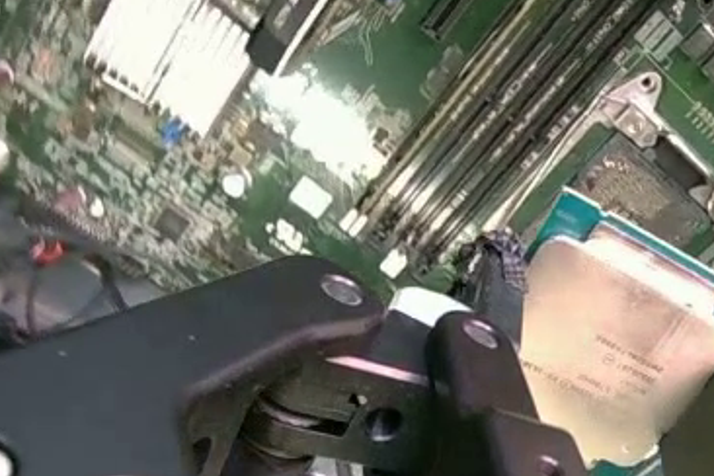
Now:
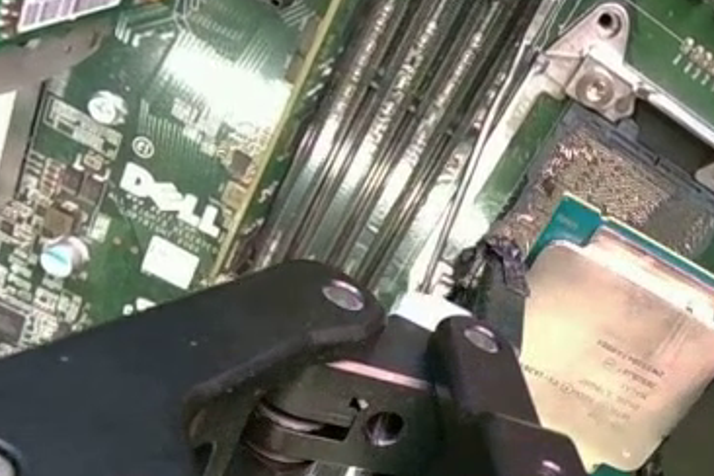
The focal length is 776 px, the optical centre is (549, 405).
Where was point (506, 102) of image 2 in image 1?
[572, 124]
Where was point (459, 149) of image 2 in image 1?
[536, 149]
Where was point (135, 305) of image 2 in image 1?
[276, 224]
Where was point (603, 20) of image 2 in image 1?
[645, 82]
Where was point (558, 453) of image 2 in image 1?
on the gripper
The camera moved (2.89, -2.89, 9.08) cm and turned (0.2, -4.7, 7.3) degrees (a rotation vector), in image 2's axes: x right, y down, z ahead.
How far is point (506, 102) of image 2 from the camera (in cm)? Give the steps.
Same point in image 1: (572, 124)
Lens distortion: small
Corrected for the turn = (572, 124) rotated by (-0.2, 4.7, -7.3) degrees = (600, 121)
Shift in x = 600 − 506 = 94 px
Pixels from centre = 600 − 549 = 51 px
Depth = (focal length × move right − pixels from centre × move ahead) ÷ shift = (776 × 2.89 − 51 × 9.08) ÷ 94 = (2242.64 − 463.08) ÷ 94 = 1779.56 ÷ 94 = 18.9 cm
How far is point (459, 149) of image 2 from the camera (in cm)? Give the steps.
Same point in image 1: (536, 149)
Lens distortion: small
Corrected for the turn = (536, 149) rotated by (-0.2, 4.7, -7.3) degrees = (567, 152)
Shift in x = 567 − 459 = 108 px
Pixels from centre = 567 − 549 = 18 px
Depth = (focal length × move right − pixels from centre × move ahead) ÷ shift = (776 × 2.89 − 18 × 9.08) ÷ 108 = (2242.64 − 163.44) ÷ 108 = 2079.2 ÷ 108 = 19.3 cm
